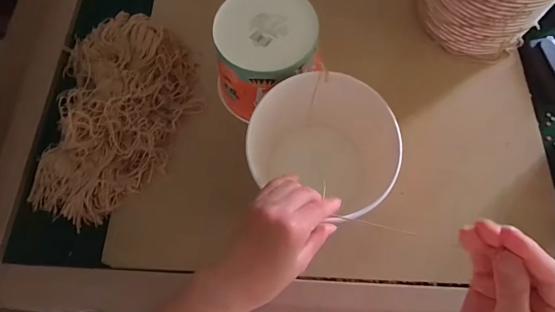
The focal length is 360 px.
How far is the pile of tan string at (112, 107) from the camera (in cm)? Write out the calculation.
Endpoints: (139, 14), (79, 229)
Real size ≈ 32.5 cm
Size in the image = sqrt((139 - 79)^2 + (229 - 14)^2) = 223 px
Distance from the camera = focal length * real size / size in the image = 360 * 32.5 / 223 = 52.5 cm
